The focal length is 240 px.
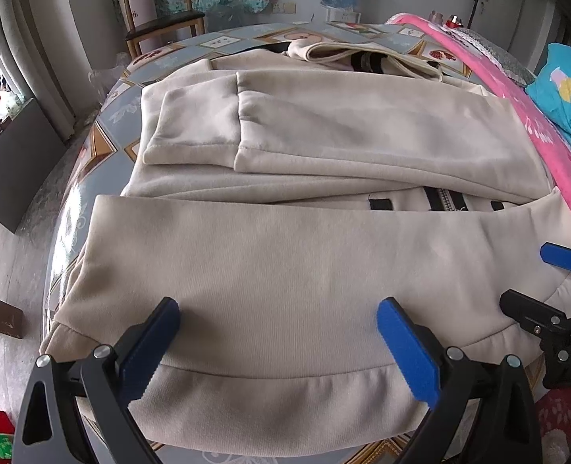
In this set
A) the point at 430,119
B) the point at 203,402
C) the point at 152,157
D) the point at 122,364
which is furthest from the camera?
the point at 430,119

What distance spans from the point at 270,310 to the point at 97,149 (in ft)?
0.761

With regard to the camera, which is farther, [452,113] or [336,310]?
[452,113]

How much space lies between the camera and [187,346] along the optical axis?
10.0 centimetres

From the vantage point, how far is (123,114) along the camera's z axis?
0.693 ft

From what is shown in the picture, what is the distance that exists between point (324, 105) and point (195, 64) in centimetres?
17.0

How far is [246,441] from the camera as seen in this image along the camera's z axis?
0.077 m

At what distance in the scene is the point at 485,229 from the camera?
13.3cm

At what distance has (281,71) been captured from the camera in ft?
0.669

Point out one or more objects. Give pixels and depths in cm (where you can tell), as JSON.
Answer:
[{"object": "wooden chair", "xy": [157, 17]}, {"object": "worktop", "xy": [89, 158], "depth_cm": 18.0}, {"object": "turquoise cloth", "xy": [565, 95]}, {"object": "beige zip jacket", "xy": [275, 254], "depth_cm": 12.5}]

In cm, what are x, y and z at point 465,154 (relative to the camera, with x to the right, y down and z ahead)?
(16.4, -7.0, 17.0)

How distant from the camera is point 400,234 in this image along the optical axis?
13.1 cm

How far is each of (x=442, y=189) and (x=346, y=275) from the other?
112 millimetres

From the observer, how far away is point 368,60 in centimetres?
25.2

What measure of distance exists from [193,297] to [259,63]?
0.867 ft

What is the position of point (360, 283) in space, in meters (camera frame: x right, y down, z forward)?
(0.039, 0.026, 0.120)

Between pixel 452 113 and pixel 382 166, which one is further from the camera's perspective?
pixel 452 113

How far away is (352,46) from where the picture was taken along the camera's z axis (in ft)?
0.686
